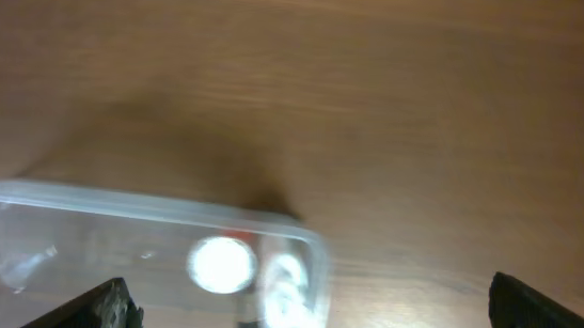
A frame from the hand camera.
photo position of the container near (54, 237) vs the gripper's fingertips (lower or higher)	higher
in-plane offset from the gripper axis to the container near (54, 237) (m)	0.239 to the left, 0.129 down
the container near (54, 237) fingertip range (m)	0.341
